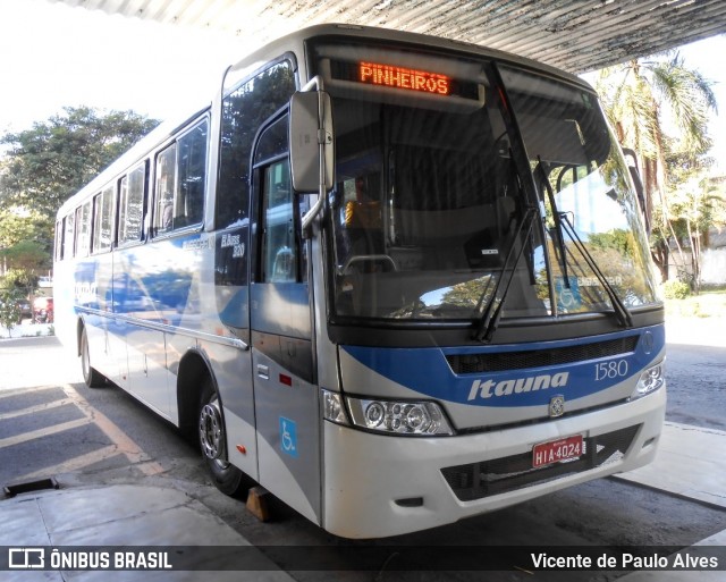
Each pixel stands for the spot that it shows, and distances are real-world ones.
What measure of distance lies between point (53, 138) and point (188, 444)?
21572 mm

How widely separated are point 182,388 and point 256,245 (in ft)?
6.48

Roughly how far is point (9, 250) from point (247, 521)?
2149 cm

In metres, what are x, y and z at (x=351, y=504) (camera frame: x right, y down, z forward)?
(-0.06, 1.04, 3.04)

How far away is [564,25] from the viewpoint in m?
6.36

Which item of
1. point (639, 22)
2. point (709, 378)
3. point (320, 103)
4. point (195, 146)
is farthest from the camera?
point (709, 378)

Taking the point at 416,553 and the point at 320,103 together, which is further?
the point at 416,553

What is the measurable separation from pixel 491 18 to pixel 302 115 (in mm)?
4103

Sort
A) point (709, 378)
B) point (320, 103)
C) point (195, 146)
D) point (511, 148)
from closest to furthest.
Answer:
point (320, 103) → point (511, 148) → point (195, 146) → point (709, 378)

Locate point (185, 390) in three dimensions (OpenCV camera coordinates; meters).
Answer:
(-1.50, 0.84, 5.29)

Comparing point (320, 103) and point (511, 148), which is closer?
point (320, 103)

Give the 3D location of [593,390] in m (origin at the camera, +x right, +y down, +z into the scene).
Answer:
(1.32, 0.57, 3.58)

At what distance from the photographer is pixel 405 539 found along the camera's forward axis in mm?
4094

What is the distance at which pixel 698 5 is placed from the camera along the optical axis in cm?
576

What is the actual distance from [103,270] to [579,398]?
613cm

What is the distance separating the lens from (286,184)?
3.60m

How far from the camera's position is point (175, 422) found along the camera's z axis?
547 centimetres

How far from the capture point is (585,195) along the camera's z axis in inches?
155

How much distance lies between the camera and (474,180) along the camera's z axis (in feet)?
11.8

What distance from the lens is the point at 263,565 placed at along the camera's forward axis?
147 inches

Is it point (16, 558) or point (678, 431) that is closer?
point (16, 558)

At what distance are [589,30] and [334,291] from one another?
497cm

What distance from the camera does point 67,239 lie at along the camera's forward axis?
421 inches
